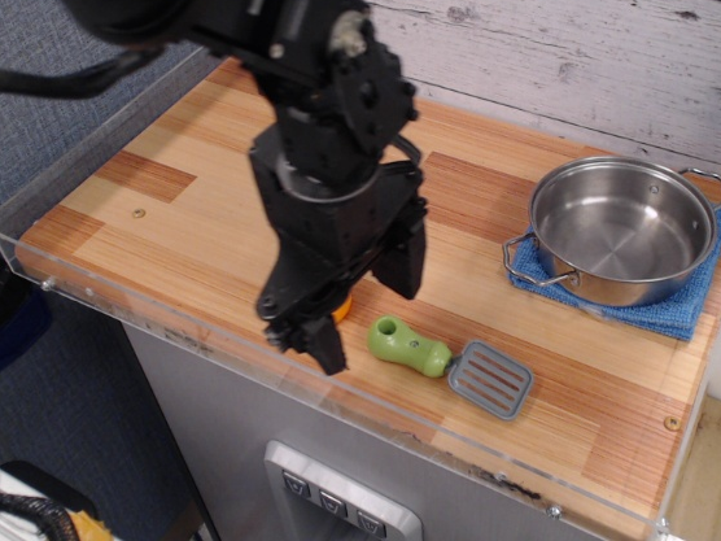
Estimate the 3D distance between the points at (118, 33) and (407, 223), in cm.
19.3
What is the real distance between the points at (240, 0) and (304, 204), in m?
0.117
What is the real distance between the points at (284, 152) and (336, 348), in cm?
10.0
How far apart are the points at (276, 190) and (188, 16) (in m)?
0.147
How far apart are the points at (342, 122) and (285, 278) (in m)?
0.082
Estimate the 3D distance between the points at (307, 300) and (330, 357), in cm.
3.4
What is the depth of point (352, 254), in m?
0.333
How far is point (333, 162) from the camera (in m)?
0.287
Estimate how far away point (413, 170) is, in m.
0.366
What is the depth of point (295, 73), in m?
0.233
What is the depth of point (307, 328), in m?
0.330
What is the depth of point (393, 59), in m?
0.294
